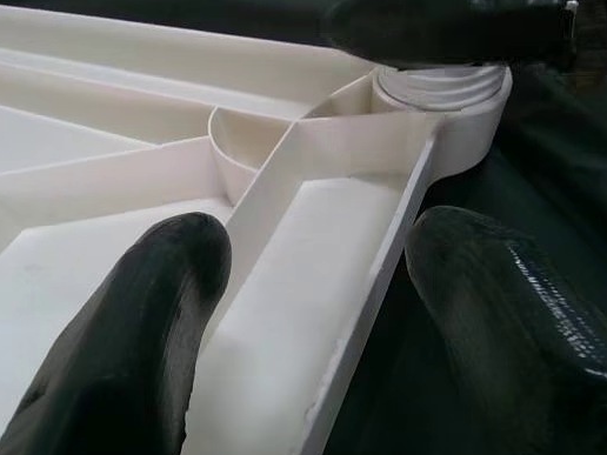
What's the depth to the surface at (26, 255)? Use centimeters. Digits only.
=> 17.8
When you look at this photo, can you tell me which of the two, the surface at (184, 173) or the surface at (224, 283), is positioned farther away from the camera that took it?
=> surface at (184, 173)
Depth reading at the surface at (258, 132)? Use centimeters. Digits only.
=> 19.2
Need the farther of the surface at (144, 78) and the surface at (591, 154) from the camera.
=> surface at (144, 78)
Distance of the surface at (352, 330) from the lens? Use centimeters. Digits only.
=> 10.5
